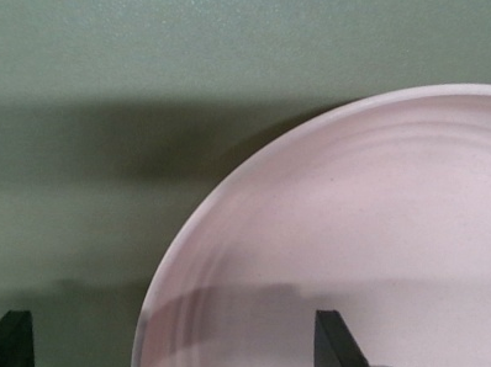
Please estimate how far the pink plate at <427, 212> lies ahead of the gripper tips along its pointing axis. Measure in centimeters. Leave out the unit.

0.7

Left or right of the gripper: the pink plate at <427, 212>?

right

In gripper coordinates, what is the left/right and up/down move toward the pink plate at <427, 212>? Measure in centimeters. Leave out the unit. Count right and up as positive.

8.9, 3.6

